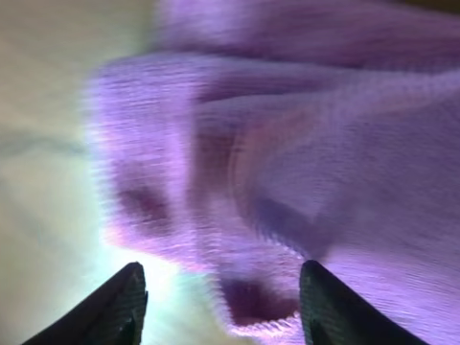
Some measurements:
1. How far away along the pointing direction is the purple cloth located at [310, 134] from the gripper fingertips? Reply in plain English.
The forward distance from the fingertips along the tool axis to the purple cloth located at [310, 134] is 3.4 centimetres.
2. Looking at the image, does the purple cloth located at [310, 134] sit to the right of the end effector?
yes
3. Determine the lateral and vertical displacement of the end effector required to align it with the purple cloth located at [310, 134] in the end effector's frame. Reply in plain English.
In the tool frame, pointing the fingers straight at the purple cloth located at [310, 134] calls for a shift of 3.2 centimetres to the right and 3.7 centimetres up.
